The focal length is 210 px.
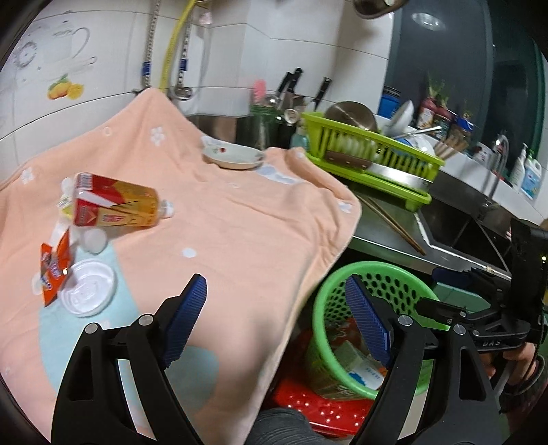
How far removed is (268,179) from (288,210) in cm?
16.6

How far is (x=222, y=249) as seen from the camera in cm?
29.9

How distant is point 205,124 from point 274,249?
60.8cm

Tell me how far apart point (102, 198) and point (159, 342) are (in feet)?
0.81

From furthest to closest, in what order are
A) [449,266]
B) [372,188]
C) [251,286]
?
[372,188], [449,266], [251,286]

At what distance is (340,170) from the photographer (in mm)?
535

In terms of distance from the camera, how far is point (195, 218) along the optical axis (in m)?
0.35

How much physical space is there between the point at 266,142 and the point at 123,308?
669 mm

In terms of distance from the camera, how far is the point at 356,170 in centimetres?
52.6

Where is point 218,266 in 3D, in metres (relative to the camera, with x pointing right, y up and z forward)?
(-0.077, -0.061, 0.273)

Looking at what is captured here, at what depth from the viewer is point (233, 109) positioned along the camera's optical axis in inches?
25.44

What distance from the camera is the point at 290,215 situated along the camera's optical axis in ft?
1.23

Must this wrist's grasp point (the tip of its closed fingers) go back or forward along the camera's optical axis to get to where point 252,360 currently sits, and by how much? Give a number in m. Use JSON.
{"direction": "forward", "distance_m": 0.051}

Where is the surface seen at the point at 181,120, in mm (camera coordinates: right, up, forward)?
(-258, 274, 489)

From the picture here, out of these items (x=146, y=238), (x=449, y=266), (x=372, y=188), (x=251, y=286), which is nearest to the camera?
(x=251, y=286)

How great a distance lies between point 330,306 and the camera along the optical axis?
38.1cm

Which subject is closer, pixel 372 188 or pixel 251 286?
pixel 251 286

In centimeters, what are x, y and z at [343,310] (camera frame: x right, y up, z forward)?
(15.0, -19.9, 42.2)

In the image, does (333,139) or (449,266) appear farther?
(333,139)

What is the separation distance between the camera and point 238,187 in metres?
0.46

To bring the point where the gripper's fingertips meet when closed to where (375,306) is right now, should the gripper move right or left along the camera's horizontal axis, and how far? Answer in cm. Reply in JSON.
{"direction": "right", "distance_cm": 4.5}

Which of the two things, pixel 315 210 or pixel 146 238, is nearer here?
pixel 146 238

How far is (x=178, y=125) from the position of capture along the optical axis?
0.48 m

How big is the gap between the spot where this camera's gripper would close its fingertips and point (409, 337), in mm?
88

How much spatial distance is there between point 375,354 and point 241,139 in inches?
28.74

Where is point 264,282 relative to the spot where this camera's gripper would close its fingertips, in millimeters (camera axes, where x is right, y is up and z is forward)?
(-15, -44, 134)

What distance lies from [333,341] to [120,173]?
59.9cm
